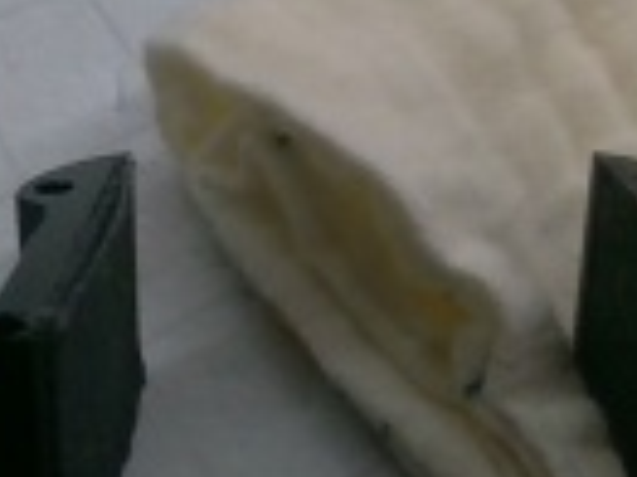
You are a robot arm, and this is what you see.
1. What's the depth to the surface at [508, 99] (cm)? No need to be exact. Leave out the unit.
10
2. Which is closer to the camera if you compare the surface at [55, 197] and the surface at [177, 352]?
surface at [55, 197]
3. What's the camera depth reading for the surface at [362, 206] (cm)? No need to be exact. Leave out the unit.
9
